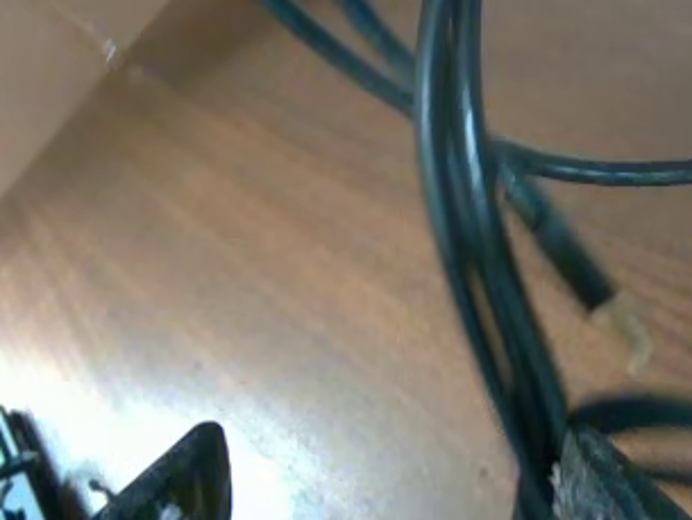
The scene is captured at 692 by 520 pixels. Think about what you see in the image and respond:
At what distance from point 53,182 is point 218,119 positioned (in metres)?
0.27

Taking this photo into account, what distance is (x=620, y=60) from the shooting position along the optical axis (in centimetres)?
46.6

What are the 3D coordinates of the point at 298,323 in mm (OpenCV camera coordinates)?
(-32, 43, 524)

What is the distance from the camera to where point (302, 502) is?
44.8 centimetres

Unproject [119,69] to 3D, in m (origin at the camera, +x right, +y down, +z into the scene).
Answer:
(-0.287, -0.243, 0.939)

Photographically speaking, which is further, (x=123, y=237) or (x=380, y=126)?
(x=123, y=237)

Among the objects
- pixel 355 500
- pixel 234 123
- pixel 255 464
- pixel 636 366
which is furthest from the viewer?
pixel 234 123

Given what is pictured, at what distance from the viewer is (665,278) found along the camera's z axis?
14.84 inches

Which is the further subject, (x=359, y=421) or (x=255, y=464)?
(x=255, y=464)

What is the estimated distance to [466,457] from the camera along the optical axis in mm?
398

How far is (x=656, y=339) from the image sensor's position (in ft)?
1.20

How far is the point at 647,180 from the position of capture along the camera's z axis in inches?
16.16

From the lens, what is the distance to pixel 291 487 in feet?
1.50

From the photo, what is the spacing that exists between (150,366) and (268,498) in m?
0.18

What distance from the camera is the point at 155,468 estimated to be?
8.1 centimetres

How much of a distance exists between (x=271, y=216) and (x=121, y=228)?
0.21 meters

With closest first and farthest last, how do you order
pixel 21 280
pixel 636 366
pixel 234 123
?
pixel 636 366 < pixel 234 123 < pixel 21 280

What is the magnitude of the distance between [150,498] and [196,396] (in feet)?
1.61

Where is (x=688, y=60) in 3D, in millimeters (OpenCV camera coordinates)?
(212, -123, 434)

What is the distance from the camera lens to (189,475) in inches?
3.17

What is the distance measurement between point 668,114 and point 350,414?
263 millimetres

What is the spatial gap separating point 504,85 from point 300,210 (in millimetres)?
185
